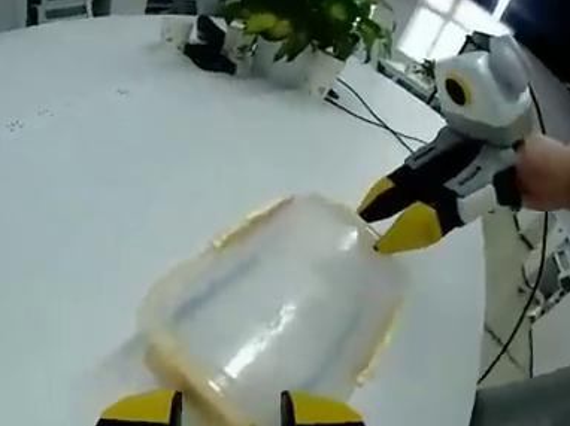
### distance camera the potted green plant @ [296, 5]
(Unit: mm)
517 millimetres

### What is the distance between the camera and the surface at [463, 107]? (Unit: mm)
208 millimetres

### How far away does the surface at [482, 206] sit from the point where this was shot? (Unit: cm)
19.2 centimetres

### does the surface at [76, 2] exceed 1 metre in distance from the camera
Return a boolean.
True

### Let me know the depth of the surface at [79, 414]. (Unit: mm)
124 millimetres

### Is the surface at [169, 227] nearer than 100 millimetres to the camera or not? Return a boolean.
False

